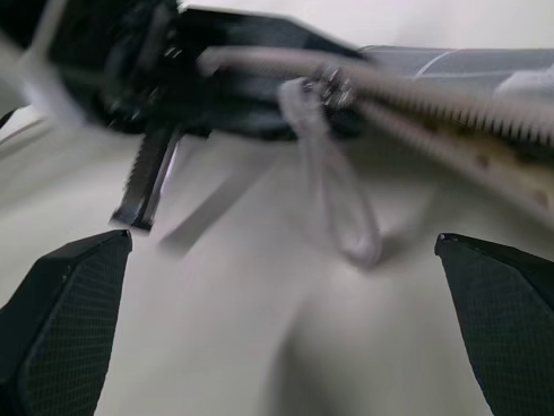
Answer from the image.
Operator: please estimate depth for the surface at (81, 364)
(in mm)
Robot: Roughly 71 mm
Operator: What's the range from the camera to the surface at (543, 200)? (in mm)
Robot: Roughly 104 mm
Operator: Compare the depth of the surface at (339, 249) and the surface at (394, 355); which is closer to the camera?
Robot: The surface at (394, 355)
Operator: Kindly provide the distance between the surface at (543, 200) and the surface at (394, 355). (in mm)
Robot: Roughly 52 mm
